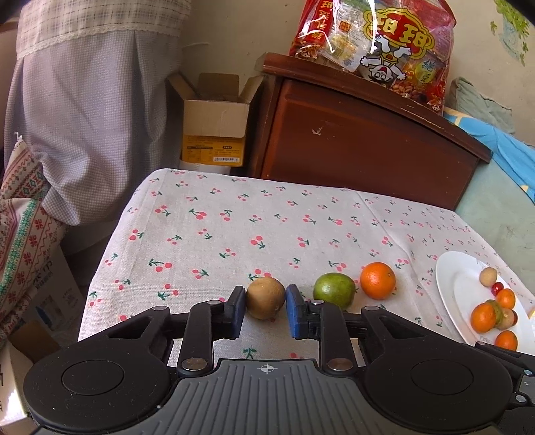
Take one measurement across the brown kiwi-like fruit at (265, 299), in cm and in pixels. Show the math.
True span ≈ 2.7 cm
Edges: (265, 276), (265, 320)
Apparent span = 320 - 276 = 44 px
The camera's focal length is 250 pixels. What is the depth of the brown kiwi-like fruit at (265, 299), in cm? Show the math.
Distance from the camera = focal length * true span / apparent span = 250 * 2.7 / 44 = 15.3 cm
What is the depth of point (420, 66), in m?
0.371
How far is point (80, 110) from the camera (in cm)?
27.9
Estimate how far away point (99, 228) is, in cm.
40.5
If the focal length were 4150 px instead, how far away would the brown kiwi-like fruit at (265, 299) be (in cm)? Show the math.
Distance from the camera = focal length * true span / apparent span = 4150 * 2.7 / 44 = 254.7 cm
